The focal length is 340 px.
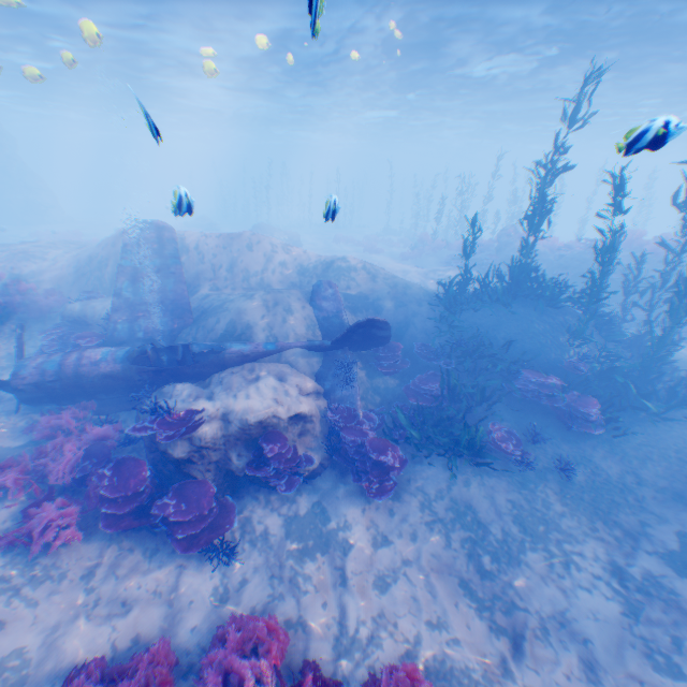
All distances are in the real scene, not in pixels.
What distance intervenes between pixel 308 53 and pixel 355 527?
2532 centimetres

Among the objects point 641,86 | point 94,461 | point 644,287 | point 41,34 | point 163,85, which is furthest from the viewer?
point 163,85

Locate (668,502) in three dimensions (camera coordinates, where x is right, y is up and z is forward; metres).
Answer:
(7.11, -3.49, 7.52)

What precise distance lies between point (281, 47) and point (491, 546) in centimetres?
2601

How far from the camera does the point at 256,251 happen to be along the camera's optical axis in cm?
1521

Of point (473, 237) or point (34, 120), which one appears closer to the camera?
point (473, 237)

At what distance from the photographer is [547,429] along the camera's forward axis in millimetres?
9617

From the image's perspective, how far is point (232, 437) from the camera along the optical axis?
7941 mm

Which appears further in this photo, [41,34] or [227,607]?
[41,34]

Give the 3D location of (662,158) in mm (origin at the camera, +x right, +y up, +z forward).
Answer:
(57350, 33253, 61688)

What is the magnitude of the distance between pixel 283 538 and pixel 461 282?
10.3 meters

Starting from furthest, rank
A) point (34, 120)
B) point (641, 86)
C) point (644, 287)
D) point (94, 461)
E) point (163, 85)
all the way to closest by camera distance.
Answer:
point (34, 120) > point (163, 85) > point (641, 86) > point (644, 287) > point (94, 461)

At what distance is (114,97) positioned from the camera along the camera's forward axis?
34.7 metres

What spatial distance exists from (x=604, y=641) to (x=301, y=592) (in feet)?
17.5

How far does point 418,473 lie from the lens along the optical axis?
29.0 feet

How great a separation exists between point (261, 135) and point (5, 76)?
34579 mm

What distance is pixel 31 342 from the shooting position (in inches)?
513

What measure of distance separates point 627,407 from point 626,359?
257 cm

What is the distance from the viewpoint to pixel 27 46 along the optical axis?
862 inches

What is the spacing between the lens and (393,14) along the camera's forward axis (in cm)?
1563

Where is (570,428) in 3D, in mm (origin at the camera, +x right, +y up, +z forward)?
(6351, -2387, 9609)

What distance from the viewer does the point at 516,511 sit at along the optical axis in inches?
311
